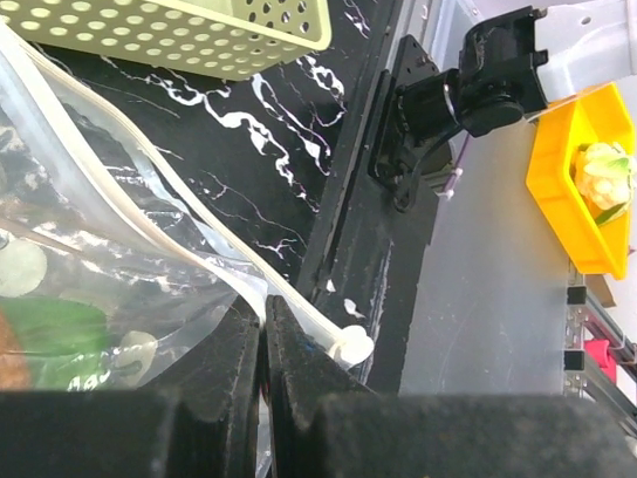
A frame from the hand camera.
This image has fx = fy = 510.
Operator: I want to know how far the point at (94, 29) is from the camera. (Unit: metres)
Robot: 0.264m
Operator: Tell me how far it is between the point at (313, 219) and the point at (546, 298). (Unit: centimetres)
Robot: 49.4cm
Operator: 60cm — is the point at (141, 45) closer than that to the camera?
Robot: Yes
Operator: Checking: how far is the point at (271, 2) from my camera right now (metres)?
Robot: 0.365m
